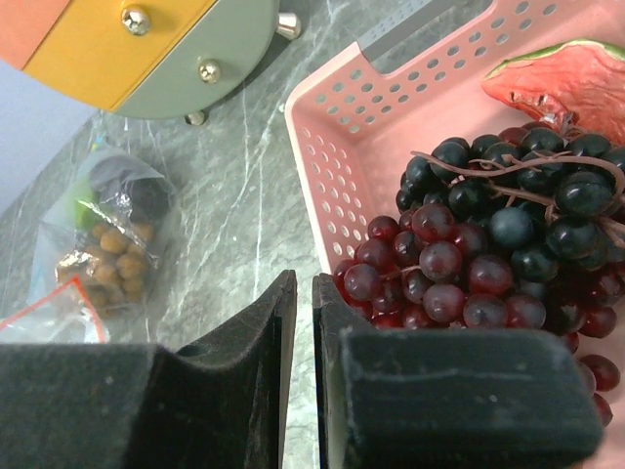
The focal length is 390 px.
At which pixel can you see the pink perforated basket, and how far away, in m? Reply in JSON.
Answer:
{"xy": [337, 147], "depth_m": 0.293}

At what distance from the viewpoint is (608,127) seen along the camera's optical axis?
7.84 inches

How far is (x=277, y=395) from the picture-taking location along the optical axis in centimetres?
8.5

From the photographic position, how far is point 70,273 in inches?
16.44

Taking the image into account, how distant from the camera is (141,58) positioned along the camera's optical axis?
0.34 meters

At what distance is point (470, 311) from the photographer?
0.523 ft

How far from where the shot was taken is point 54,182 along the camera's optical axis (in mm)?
678

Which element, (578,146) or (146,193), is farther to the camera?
(146,193)

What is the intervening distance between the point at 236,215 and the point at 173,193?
0.11 metres

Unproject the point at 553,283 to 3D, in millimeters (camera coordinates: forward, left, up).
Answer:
(177, -109, -24)

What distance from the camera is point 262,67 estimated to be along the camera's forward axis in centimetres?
41.8

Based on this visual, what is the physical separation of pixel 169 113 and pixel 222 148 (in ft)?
0.21

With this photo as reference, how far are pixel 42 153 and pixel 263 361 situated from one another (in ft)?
2.66

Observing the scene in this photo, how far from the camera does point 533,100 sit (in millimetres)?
228

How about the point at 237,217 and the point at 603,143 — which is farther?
the point at 237,217

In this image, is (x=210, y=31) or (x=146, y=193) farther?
(x=146, y=193)

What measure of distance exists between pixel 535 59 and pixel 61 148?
75.6 cm

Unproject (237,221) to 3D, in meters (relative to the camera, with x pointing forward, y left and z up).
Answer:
(0.396, 0.085, 0.011)
